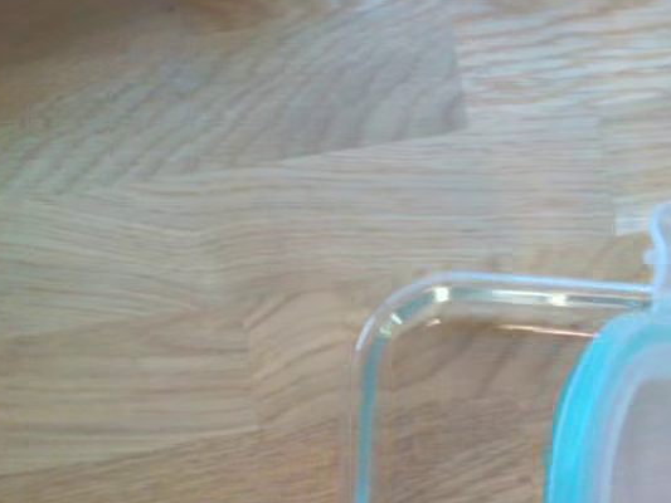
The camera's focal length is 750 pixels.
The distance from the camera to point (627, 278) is 29.1 cm.
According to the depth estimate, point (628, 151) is 29.2 cm from the camera.
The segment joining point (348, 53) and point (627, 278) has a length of 13.9 cm.
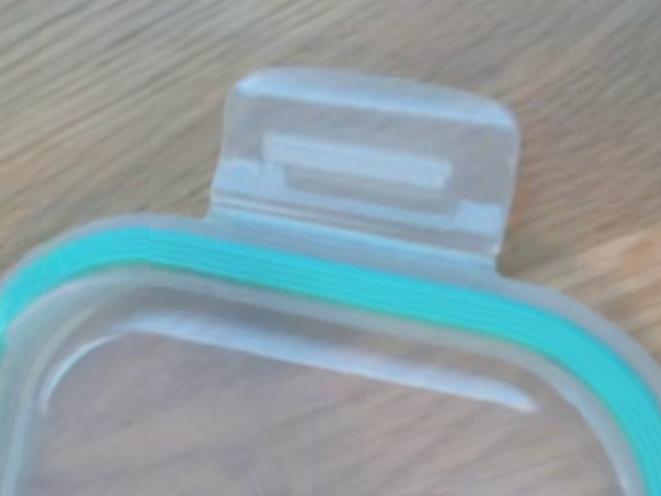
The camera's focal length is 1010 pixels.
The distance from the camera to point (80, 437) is 17.9 cm.
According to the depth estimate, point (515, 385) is 15.6 cm from the camera.
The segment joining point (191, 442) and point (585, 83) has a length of 8.8 cm.
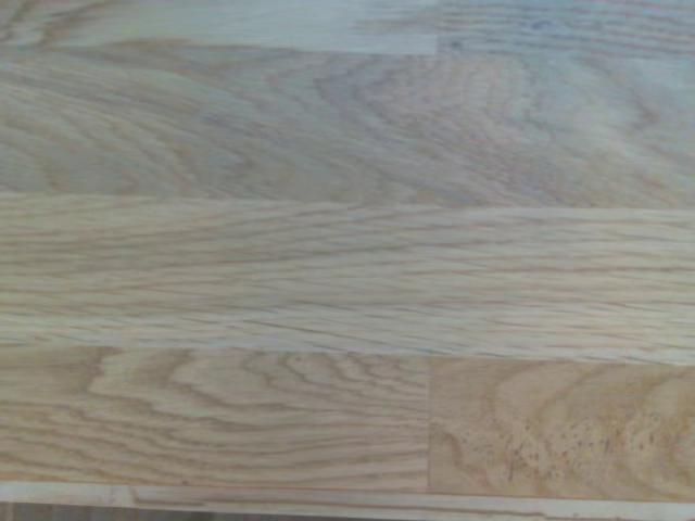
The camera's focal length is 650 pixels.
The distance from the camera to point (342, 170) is 25.9 cm.
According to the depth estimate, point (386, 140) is 26.1 cm from the camera.
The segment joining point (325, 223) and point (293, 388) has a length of 6.5 cm.
